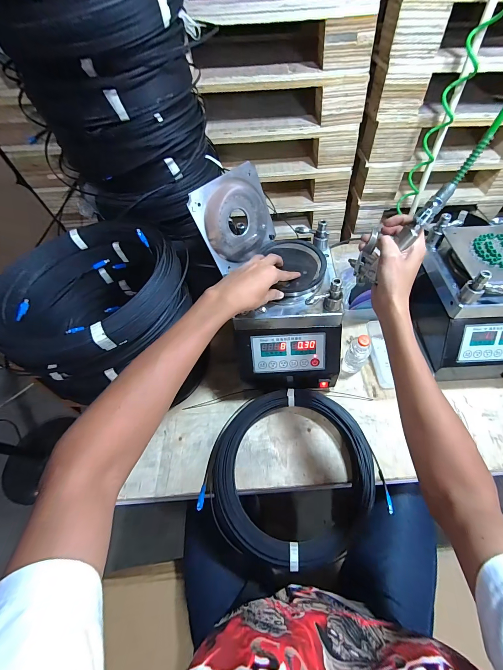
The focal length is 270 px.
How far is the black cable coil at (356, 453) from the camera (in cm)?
55.2
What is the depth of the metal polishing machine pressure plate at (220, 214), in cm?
54.3
